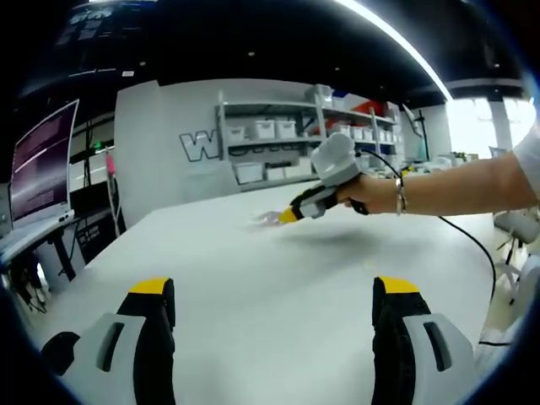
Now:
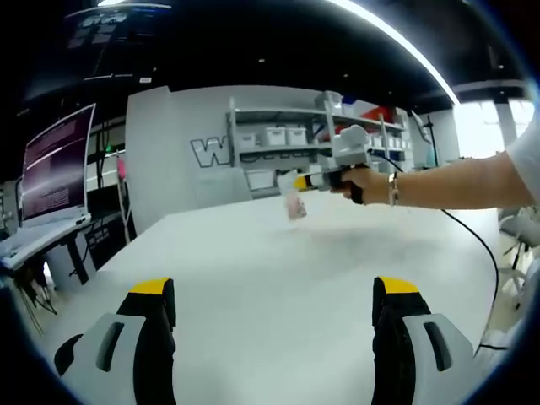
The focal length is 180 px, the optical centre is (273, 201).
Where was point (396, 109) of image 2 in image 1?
[388, 103]
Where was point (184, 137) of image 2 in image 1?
[173, 131]
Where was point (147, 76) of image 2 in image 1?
[129, 69]
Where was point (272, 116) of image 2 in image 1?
[261, 109]
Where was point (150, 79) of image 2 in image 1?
[132, 73]
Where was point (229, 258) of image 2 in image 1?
[210, 253]
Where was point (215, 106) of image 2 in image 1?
[204, 99]
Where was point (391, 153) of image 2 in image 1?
[381, 146]
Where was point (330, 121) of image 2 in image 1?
[320, 115]
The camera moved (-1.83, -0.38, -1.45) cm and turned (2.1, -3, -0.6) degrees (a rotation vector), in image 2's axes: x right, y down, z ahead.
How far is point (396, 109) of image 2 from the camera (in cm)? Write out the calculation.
Same point in image 1: (388, 103)
Lens distortion: too large to triangulate
Estimated depth ≈ 349.2 cm
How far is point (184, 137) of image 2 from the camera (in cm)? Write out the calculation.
Same point in image 1: (173, 131)
Lens distortion: too large to triangulate
Estimated depth ≈ 245.5 cm
